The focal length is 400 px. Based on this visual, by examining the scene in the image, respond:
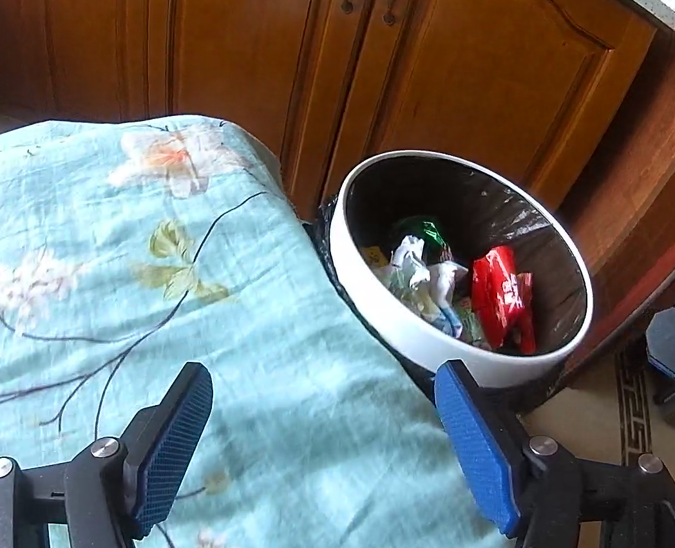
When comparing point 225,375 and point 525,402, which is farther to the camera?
point 525,402

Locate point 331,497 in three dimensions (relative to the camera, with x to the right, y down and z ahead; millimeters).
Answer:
(-2, 96, 153)

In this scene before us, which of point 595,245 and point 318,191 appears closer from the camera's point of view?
point 595,245

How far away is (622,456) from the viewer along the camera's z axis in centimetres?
72.7

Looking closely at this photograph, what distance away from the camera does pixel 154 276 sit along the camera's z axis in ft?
0.683

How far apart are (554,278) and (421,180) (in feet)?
0.459

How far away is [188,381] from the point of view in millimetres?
102

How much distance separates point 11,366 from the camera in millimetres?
151

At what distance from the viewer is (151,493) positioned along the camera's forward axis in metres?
0.067

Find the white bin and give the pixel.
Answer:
(523,351)

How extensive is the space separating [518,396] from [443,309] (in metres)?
0.074

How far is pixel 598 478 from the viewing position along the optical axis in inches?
2.58

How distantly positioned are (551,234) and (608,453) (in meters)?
0.788

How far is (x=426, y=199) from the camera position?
1.114ft

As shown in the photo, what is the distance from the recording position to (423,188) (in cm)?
33.3

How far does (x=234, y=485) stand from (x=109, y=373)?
0.262ft

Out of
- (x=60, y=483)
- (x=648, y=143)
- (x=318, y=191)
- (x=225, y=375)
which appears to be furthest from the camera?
(x=318, y=191)

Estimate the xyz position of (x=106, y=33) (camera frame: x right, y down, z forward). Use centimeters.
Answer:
(-50.9, -53.4, 65.9)

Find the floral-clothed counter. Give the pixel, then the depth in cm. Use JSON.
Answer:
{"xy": [60, 275], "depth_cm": 19.2}
